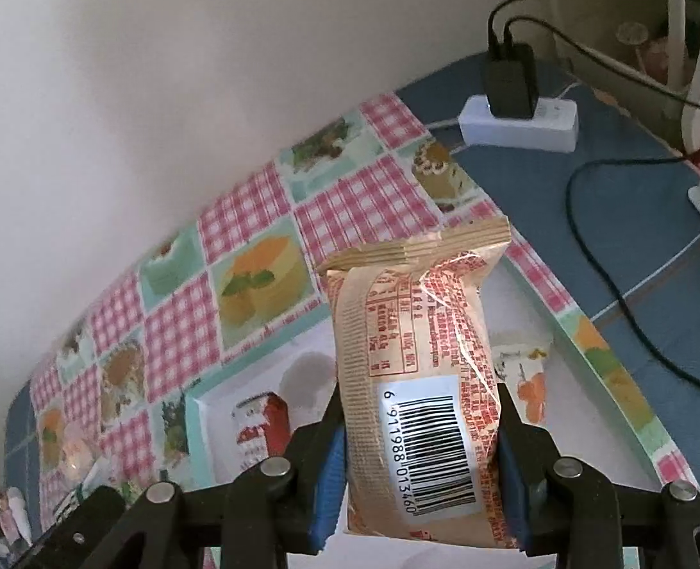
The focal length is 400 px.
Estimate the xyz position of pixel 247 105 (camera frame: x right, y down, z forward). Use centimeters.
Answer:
(-13.3, -21.8, 44.3)

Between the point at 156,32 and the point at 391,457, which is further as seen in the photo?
the point at 156,32

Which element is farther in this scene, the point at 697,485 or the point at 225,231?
the point at 225,231

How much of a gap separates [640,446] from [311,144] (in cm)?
44.6

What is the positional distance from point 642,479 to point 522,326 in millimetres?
130

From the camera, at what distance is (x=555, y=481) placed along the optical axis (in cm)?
6.2

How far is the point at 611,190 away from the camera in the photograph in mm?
269

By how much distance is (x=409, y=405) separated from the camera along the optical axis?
0.295ft

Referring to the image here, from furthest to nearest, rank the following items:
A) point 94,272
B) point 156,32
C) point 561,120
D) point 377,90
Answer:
point 94,272 > point 377,90 > point 156,32 > point 561,120

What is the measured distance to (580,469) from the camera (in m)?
0.06

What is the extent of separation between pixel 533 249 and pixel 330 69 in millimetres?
333

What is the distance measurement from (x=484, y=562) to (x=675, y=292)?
0.22 meters

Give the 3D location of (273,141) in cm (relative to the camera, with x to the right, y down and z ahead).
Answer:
(-10.4, -18.4, 48.6)

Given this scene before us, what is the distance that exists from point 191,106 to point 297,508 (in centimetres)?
47.7

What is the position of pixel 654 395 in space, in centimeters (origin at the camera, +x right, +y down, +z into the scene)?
(18.6, 7.1, 18.4)

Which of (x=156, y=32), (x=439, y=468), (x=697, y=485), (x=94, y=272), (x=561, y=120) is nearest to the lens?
(x=439, y=468)

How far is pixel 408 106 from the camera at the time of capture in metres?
0.44

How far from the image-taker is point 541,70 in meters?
0.38

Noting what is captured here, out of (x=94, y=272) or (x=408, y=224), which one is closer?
(x=408, y=224)

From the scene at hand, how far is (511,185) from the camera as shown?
1.049ft

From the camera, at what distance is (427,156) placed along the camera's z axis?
1.244 ft

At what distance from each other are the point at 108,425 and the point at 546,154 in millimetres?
585

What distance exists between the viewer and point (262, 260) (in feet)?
1.35
